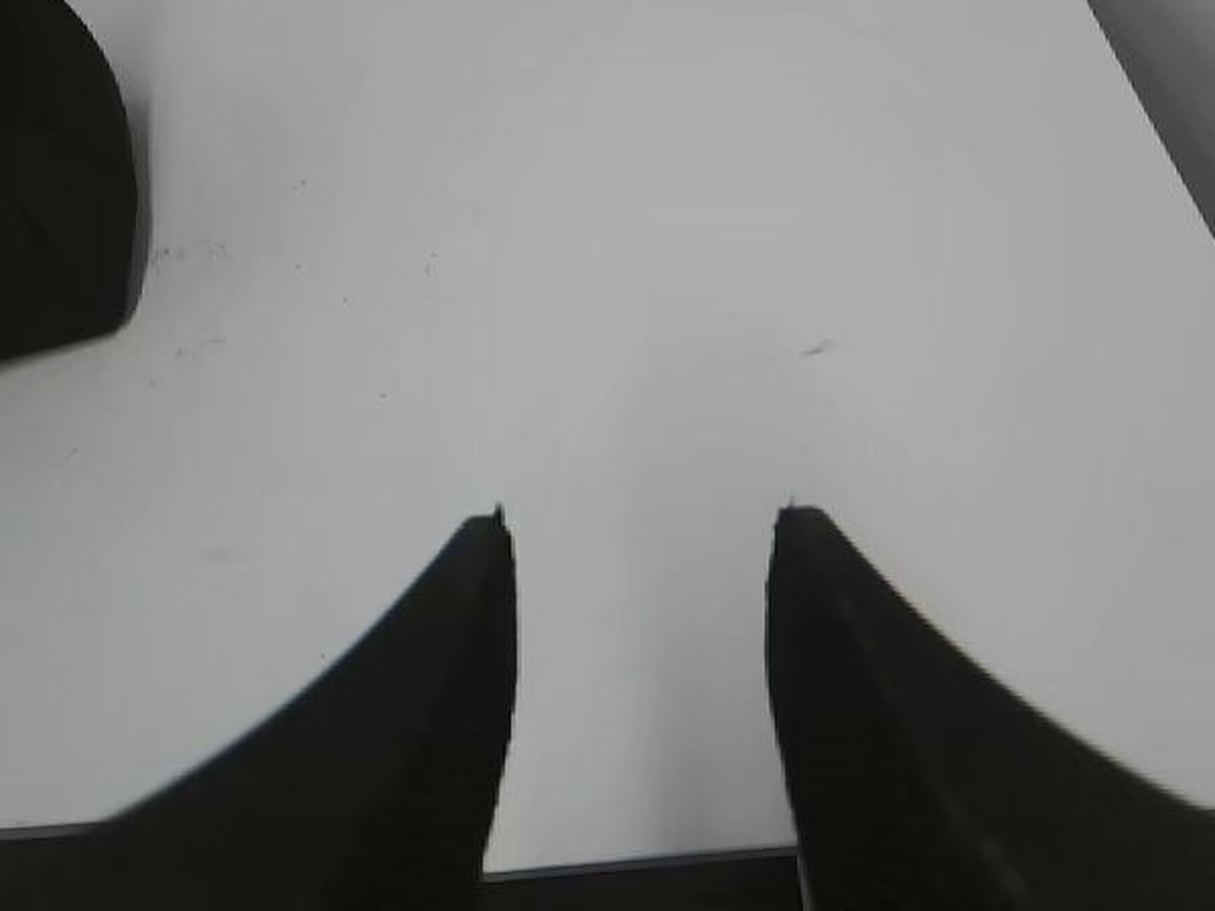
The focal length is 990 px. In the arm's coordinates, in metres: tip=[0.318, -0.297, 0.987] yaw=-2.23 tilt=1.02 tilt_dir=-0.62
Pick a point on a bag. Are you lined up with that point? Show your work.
Bag: at (51, 181)
Spot straight below the gripper: (675, 869)
Gap right in the image: about -0.228 m
Gap up in the image: about 0.234 m
Image right, in the arm's axes = (cos(yaw), sin(yaw)) = (cos(-2.23), sin(-2.23)) = (-0.612, -0.790)
Image up, in the arm's axes = (-sin(yaw), cos(yaw)) = (0.790, -0.612)
Move = gap right * image right + gap up * image up = -0.228 * (-0.612, -0.790) + 0.234 * (0.790, -0.612) = (0.324, 0.037) m
Target = tip + move = (0.318, -0.297) + (0.324, 0.037) = (0.642, -0.260) m
Length of the move = sqrt(0.324^2 + 0.037^2) = 0.326 m
Lined up (within 0.02 m)? 0.326 >= 0.02, so no
